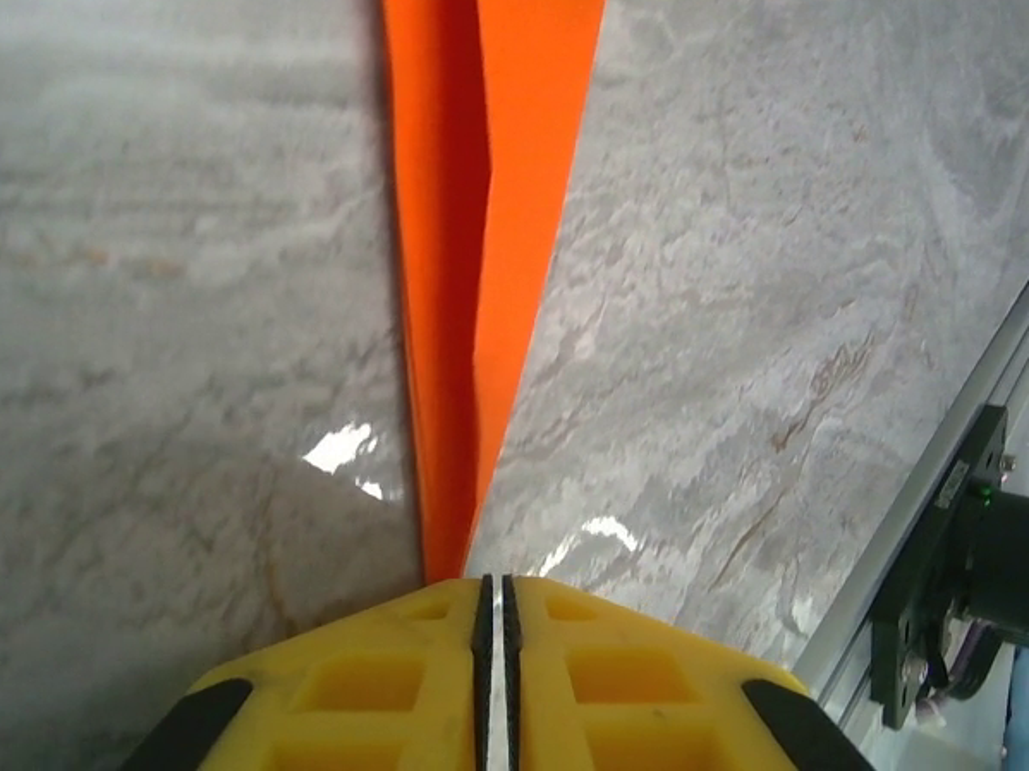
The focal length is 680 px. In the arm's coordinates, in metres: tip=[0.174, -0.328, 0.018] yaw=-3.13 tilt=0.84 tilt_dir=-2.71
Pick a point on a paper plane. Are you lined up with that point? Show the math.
Paper plane: pixel (488, 205)
Spot straight below the gripper: (463, 596)
Error right in the image ≈ 0.001 m
Error up in the image ≈ 0.056 m
Image right, in the arm's axes = (cos(yaw), sin(yaw)) = (cos(-3.13), sin(-3.13)) = (-1.000, -0.012)
Image up, in the arm's axes = (-sin(yaw), cos(yaw)) = (0.012, -1.000)
Move = error right · image right + error up · image up = 0.001 · (-1.000, -0.012) + 0.056 · (0.012, -1.000) = (0.000, -0.056) m
Goal = tip + move = (0.174, -0.328) + (0.000, -0.056) = (0.174, -0.384) m
Distance to move = √(0.000² + (-0.056)²) = 0.056 m
Lined up (within 0.02 m)? 0.056 ≥ 0.02, so no
